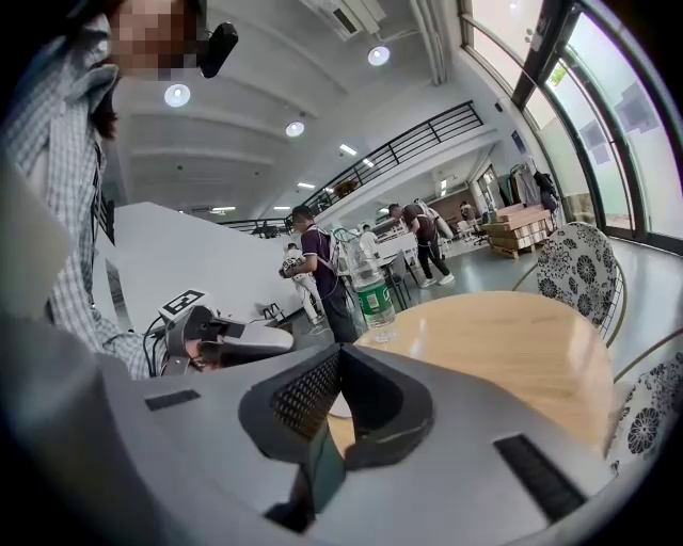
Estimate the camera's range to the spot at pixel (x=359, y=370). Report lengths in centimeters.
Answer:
Close to 8.4 centimeters.
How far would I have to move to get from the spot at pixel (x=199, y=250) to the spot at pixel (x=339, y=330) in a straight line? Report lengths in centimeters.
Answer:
roughly 298.2 centimeters
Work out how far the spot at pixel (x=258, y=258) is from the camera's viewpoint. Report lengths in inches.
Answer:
Depth: 138.7 inches.
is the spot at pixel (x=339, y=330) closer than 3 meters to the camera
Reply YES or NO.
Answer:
YES
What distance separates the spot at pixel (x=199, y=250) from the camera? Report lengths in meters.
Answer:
Maybe 2.421 meters.
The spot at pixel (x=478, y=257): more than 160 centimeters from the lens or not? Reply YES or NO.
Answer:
YES
